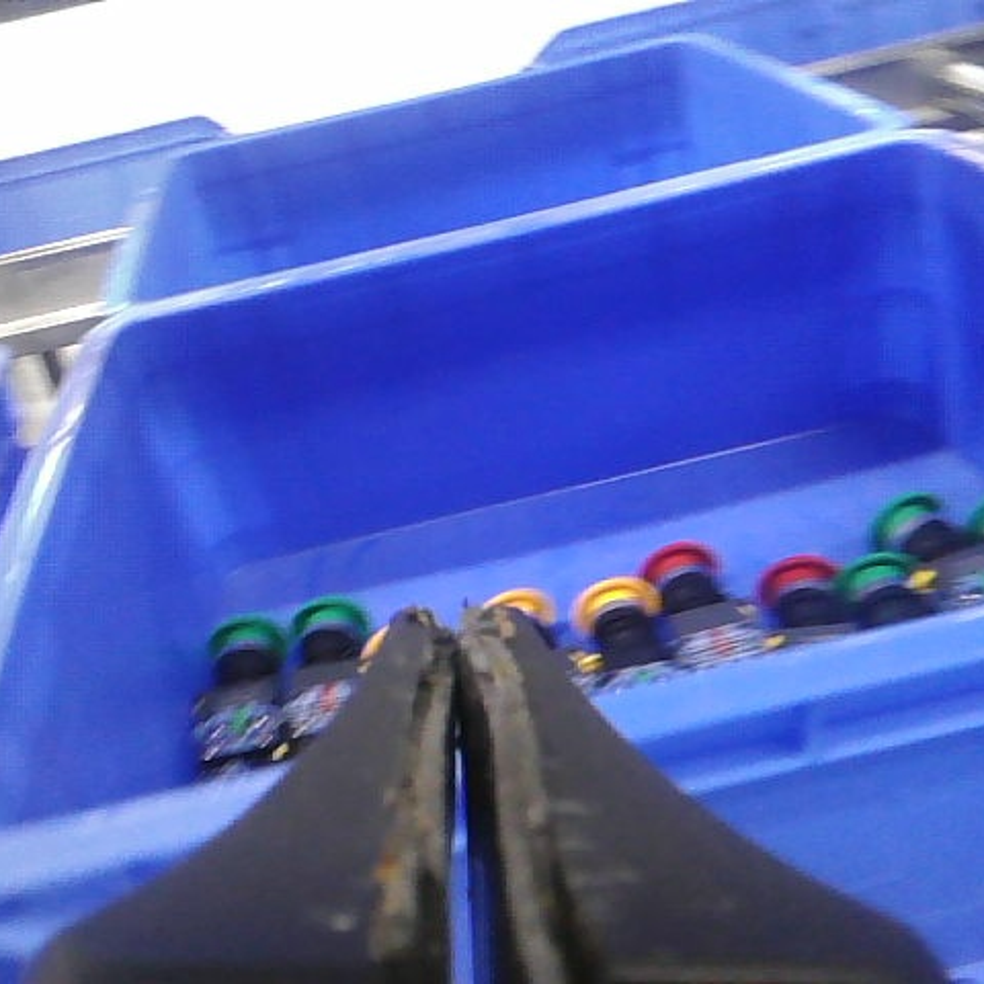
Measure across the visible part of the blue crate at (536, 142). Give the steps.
True span ~ 42.1 cm
Edge pixels: (136, 234), (811, 78)
Apparent span = sqrt((811 - 136)**2 + (234 - 78)**2) = 693 px
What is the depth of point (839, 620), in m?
0.419
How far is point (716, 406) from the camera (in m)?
0.554
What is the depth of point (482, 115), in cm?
78.9
